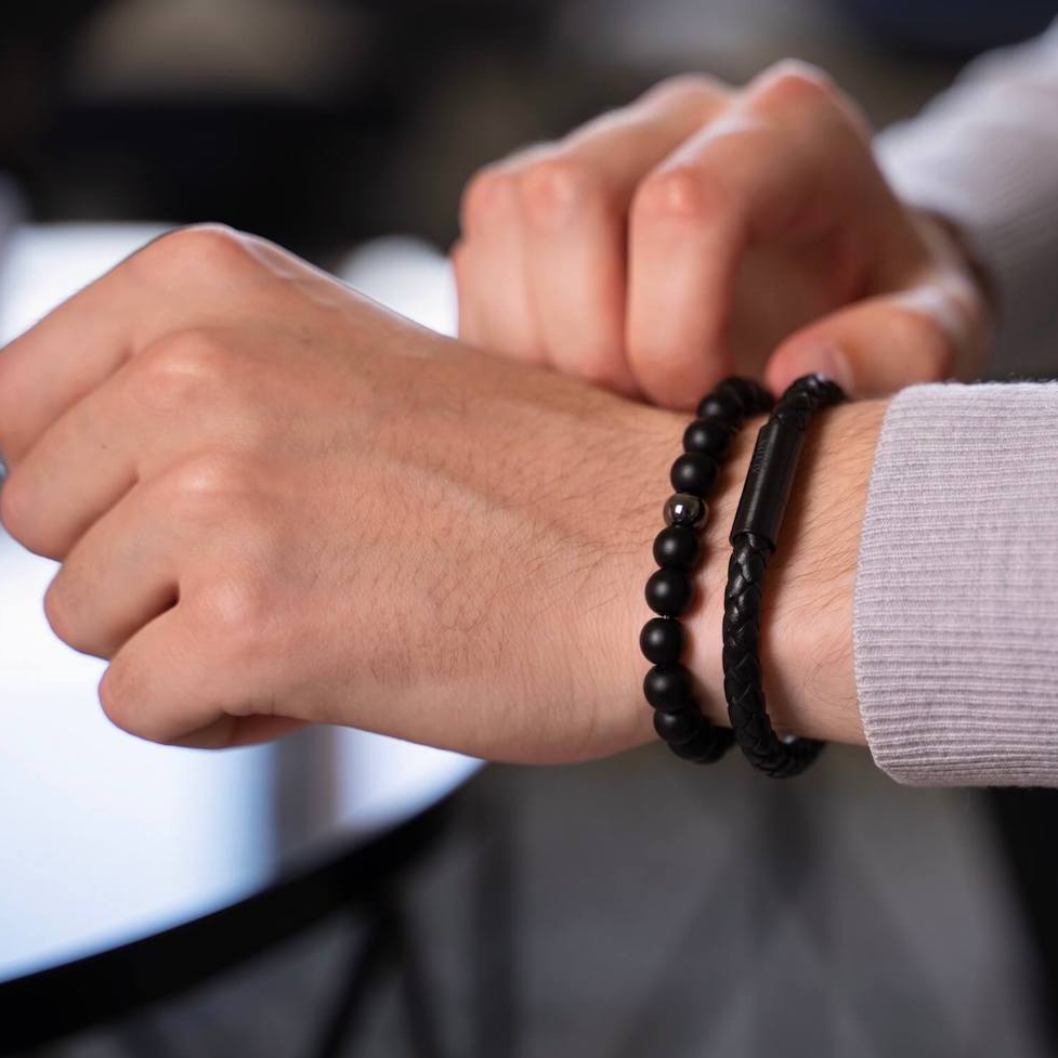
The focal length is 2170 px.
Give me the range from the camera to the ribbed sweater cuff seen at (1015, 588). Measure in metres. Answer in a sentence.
Measured from the camera, the ribbed sweater cuff seen at (1015, 588) is 0.37 metres away.
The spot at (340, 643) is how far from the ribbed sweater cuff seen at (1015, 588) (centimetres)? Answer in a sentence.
A string stretched from the ribbed sweater cuff seen at (1015, 588) to the spot at (340, 643) would measure 12 centimetres.
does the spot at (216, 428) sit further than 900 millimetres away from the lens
No.
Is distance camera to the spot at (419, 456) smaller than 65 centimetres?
Yes.
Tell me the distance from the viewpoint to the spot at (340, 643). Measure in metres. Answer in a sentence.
The distance between the lens and the spot at (340, 643) is 0.40 metres.
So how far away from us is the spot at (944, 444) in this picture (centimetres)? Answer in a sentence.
From where the picture was taken, the spot at (944, 444) is about 39 centimetres away.
